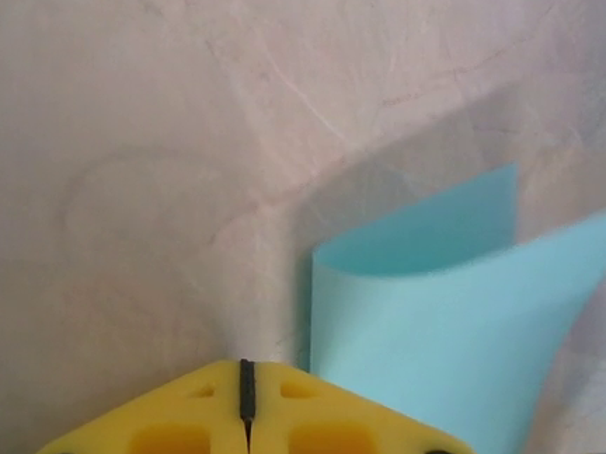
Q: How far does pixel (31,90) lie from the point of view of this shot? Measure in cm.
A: 6.4 centimetres.
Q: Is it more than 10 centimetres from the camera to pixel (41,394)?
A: Nope.
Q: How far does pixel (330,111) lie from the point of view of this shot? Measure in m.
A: 0.104 metres.
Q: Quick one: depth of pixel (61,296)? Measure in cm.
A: 7.2 centimetres.
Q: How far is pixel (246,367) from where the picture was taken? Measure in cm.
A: 8.7 centimetres.
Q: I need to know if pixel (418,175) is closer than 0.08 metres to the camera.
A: Nope.
